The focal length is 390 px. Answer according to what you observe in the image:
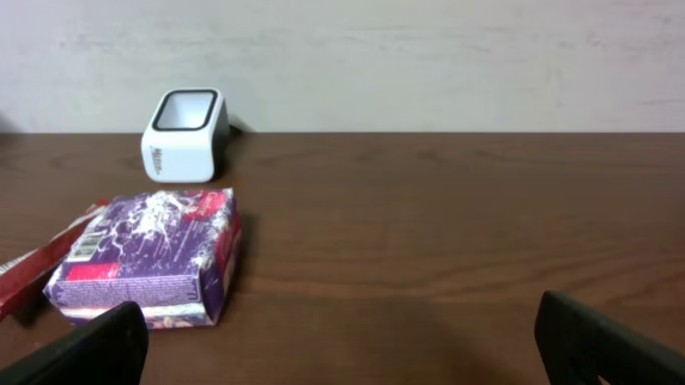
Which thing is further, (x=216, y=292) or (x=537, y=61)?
(x=537, y=61)

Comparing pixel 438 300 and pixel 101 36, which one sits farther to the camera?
pixel 101 36

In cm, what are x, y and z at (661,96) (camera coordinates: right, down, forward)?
(46.3, -14.0, 57.0)

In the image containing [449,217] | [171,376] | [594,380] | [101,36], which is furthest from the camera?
[101,36]

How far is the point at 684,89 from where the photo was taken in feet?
1.850

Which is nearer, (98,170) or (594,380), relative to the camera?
(594,380)

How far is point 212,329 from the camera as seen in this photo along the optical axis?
11.44 inches

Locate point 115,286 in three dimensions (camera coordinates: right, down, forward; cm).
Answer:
(-15.7, 6.5, 26.3)

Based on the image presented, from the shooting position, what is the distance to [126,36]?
54.6 cm

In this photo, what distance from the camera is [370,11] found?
52.1 centimetres

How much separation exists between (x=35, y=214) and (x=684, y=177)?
761 mm

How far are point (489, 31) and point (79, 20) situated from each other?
574 millimetres

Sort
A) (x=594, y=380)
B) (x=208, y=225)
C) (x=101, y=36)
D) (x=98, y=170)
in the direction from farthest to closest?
1. (x=101, y=36)
2. (x=98, y=170)
3. (x=208, y=225)
4. (x=594, y=380)

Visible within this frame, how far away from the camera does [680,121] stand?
0.588m

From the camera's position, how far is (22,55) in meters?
0.566

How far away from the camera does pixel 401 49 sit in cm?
54.6

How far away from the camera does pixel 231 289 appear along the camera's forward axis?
32.6 cm

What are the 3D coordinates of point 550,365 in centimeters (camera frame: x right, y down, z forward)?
(4.9, 4.0, 9.1)

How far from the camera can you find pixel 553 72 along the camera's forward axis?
0.557 metres

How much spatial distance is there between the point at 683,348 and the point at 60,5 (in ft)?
2.539

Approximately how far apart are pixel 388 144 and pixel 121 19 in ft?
1.370

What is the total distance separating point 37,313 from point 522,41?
0.625 m

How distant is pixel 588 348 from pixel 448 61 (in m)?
0.532
